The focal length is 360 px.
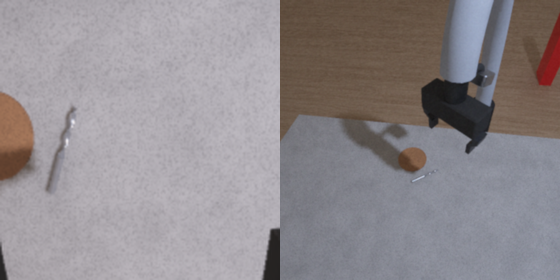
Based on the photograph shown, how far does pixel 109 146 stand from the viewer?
33.7 cm

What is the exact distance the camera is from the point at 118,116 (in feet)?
1.086

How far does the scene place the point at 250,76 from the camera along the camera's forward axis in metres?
0.323

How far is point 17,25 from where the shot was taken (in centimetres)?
31.0

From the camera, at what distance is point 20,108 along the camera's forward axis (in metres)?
0.324

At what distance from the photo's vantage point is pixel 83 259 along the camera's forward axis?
36.4 cm

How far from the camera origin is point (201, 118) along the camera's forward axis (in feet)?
1.089
